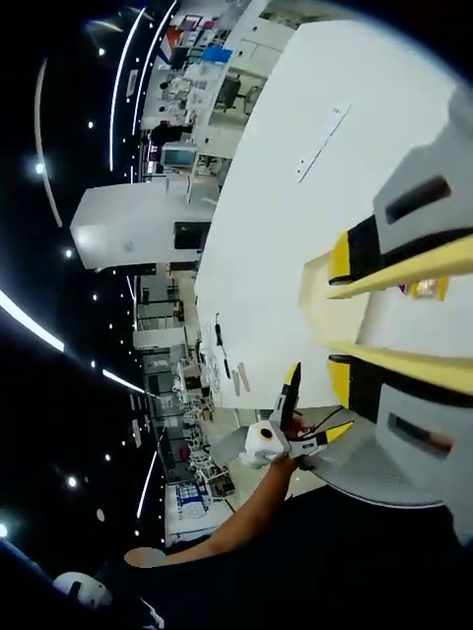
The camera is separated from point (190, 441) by 18.8 feet.
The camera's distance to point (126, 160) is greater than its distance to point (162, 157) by 8.4 feet.
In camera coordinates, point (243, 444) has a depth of 4.3 feet.
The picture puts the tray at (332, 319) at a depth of 1.4 feet.
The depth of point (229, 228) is 3.4 feet.
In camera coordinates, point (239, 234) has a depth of 3.0 feet.
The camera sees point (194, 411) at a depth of 18.5 feet.
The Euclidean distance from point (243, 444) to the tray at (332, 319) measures 4.2 feet.
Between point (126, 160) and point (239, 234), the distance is 21.7 feet.
